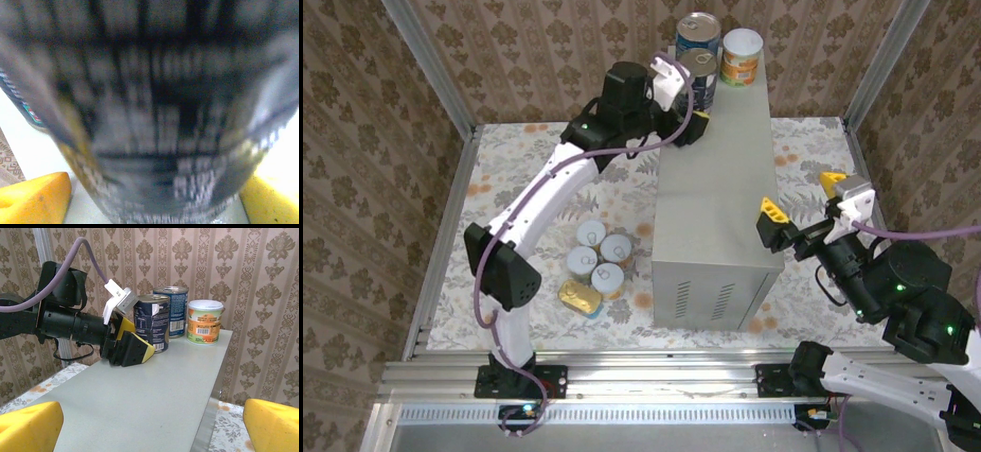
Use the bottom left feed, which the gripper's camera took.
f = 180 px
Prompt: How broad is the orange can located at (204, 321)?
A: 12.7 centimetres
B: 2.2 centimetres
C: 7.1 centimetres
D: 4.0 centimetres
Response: C

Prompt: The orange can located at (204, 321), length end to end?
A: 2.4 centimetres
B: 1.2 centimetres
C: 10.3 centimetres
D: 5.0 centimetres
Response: C

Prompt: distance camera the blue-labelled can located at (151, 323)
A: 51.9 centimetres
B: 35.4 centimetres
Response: B

